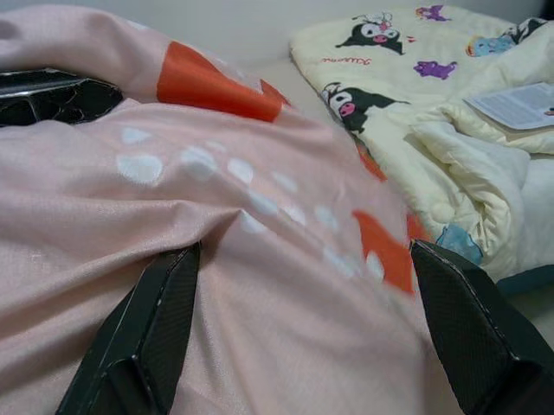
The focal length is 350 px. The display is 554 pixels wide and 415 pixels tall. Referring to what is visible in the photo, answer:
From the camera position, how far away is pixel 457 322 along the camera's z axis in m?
0.084

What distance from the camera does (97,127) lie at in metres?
0.117

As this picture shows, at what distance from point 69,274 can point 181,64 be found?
99mm

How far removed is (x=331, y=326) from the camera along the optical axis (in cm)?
10.1

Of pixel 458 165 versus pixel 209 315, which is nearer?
pixel 209 315

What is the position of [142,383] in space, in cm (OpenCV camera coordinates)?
(-2.7, 3.5, 6.8)

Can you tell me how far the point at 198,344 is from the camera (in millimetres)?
93

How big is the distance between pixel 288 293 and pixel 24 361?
6.4 cm

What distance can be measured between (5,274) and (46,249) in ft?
0.033

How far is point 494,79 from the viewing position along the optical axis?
2.595 feet

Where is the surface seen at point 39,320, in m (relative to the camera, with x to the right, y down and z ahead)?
(-0.054, 0.026, 0.079)

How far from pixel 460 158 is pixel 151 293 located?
0.594 metres

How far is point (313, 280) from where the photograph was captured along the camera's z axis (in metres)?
0.105

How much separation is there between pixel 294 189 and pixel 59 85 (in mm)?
94

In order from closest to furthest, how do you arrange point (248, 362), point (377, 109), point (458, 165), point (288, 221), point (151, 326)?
point (151, 326) < point (248, 362) < point (288, 221) < point (458, 165) < point (377, 109)

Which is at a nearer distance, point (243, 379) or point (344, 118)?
point (243, 379)

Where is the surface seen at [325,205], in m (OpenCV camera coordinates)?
(0.020, 0.001, 0.149)

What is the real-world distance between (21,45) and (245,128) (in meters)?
0.082

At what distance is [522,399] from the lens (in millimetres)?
78

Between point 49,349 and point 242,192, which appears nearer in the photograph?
point 49,349

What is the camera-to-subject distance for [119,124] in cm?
11.9

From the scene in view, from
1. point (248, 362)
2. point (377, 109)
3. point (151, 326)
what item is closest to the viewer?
point (151, 326)

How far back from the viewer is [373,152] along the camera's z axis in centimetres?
72.9
